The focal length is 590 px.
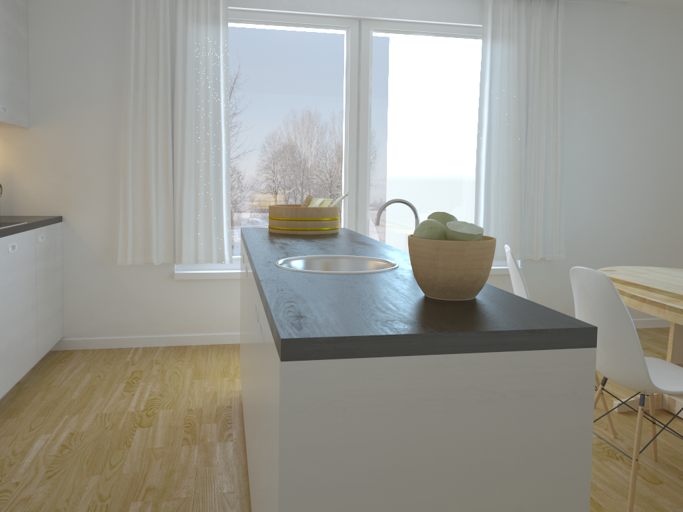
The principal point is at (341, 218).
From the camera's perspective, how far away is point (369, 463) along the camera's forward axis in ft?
3.44

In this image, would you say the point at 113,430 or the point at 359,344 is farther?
the point at 113,430

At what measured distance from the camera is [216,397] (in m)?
3.31

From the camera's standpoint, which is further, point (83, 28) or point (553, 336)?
point (83, 28)

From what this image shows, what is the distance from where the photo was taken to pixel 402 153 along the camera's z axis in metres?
4.67

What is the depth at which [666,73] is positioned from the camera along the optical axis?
498 centimetres

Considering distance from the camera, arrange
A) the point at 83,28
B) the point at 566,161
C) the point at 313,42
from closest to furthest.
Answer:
1. the point at 83,28
2. the point at 313,42
3. the point at 566,161

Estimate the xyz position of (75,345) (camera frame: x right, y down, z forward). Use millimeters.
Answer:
(-1888, 899, 4182)

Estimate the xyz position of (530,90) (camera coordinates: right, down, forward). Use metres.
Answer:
(1.49, -1.02, 4.67)

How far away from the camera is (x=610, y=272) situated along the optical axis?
132 inches

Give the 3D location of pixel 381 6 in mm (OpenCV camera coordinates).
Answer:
(300, -1609, 4468)

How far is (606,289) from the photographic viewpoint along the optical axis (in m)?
2.18

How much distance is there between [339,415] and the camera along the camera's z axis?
1.03 metres

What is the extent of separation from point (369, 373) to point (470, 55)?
13.6ft

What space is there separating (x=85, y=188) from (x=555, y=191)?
3592 millimetres

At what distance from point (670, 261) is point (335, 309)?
481 centimetres

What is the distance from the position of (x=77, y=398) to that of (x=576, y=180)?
13.1ft

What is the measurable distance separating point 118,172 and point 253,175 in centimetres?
95

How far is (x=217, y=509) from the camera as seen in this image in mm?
2187

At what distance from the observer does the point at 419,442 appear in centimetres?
106

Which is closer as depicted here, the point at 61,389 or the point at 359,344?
the point at 359,344

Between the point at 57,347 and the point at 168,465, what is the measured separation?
2085 millimetres

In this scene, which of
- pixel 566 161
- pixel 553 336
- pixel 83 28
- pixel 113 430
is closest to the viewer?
pixel 553 336
